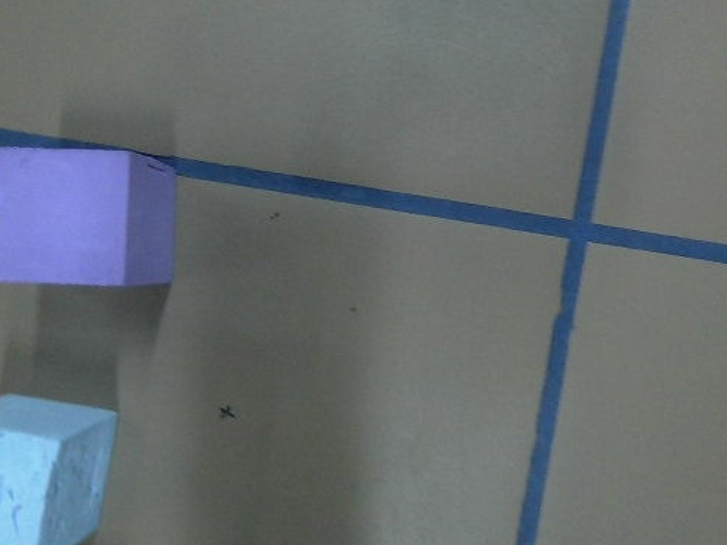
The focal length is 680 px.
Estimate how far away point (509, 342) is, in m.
0.355
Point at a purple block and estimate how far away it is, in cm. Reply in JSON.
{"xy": [81, 217], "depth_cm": 29.5}
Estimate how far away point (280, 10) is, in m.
0.357
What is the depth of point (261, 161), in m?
0.356
